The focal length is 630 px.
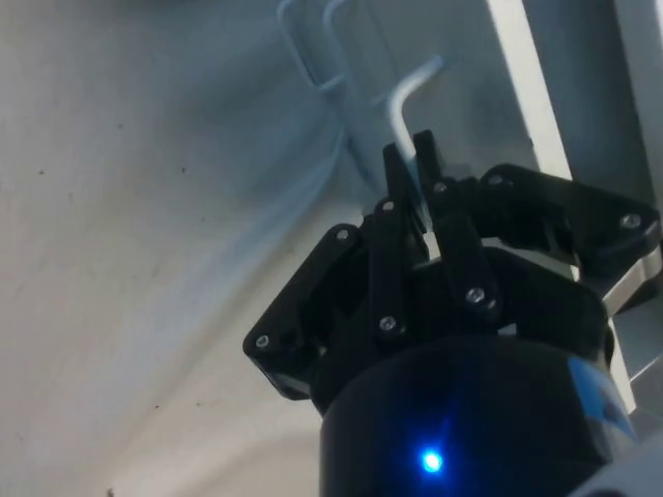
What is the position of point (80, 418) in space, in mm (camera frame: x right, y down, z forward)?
(-213, 134, 534)

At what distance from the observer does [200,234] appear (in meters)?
0.521

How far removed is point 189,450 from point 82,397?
0.385 ft

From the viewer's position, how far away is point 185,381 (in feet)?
1.853

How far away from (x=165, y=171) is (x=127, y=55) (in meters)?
0.088

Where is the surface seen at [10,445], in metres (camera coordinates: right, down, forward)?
(-0.263, 0.152, 0.517)

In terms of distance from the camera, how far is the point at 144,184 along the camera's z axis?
1.600 feet

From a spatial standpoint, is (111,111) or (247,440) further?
(247,440)

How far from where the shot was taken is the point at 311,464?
66.4cm

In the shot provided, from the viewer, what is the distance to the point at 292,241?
56.0cm

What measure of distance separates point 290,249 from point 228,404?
16.1cm

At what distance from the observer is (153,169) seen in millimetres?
486

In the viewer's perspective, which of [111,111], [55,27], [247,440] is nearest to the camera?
[55,27]

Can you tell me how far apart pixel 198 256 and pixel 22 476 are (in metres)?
0.236

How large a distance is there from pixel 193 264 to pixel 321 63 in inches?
7.71

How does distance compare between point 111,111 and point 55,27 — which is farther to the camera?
point 111,111

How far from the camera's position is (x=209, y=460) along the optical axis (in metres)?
0.607

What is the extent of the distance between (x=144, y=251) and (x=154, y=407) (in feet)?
0.487

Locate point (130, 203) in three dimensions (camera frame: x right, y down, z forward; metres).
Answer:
(-0.157, -0.043, 0.488)

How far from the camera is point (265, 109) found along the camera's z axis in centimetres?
50.6

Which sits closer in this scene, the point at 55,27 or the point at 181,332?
the point at 55,27

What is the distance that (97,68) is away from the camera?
1.461 ft

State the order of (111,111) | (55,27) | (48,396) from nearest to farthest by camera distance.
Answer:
(55,27) → (111,111) → (48,396)
